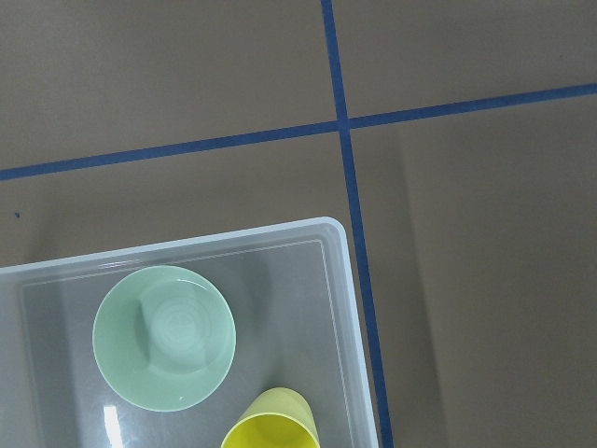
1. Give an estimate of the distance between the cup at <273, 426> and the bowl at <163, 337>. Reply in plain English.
5.0 inches or so.
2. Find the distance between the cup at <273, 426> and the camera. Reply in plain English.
15.1 inches, roughly.
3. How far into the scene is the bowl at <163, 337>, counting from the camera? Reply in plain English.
I'd say 15.7 inches.
